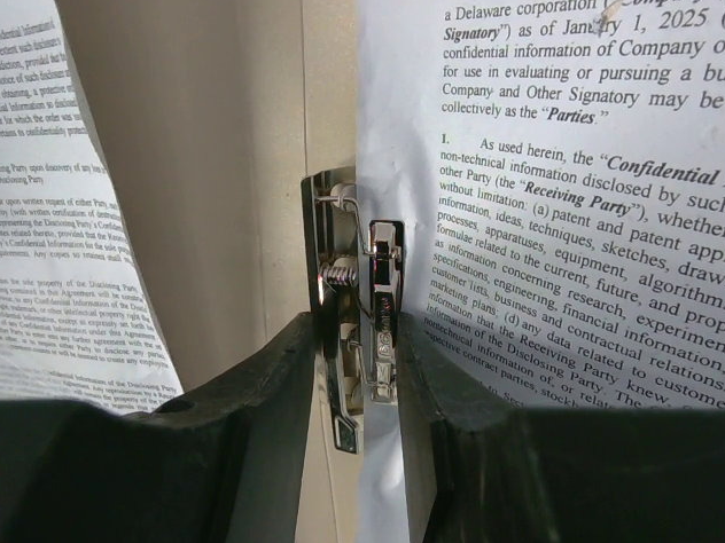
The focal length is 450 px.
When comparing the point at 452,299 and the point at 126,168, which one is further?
the point at 126,168

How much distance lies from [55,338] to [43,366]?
0.023 meters

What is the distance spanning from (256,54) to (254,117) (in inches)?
0.76

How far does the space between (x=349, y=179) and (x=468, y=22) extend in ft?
0.178

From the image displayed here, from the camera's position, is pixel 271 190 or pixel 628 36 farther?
pixel 271 190

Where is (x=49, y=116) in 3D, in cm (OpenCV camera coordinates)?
(-10.8, -5.4, 15.6)

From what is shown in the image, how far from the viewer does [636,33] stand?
0.082 meters

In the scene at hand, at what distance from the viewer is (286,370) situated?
0.099m

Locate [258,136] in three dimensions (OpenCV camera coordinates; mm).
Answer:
(-35, -46, 154)

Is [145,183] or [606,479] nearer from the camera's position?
[606,479]

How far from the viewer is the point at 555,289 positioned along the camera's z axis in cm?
10.6

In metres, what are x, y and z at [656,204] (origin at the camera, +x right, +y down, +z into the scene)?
(0.058, -0.013, 0.087)

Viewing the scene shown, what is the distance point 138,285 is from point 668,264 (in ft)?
0.557

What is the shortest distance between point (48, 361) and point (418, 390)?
0.197m

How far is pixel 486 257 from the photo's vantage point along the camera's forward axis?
118 mm

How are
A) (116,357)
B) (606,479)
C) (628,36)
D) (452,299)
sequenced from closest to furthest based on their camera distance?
1. (606,479)
2. (628,36)
3. (452,299)
4. (116,357)

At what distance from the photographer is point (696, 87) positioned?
7.7cm

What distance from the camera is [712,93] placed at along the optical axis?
2.99 inches

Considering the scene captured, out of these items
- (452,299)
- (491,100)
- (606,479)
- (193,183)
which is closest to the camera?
(606,479)

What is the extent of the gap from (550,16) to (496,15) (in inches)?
0.49

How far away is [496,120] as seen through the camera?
0.341 ft

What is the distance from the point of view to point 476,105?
0.350ft

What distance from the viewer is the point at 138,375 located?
0.632 ft
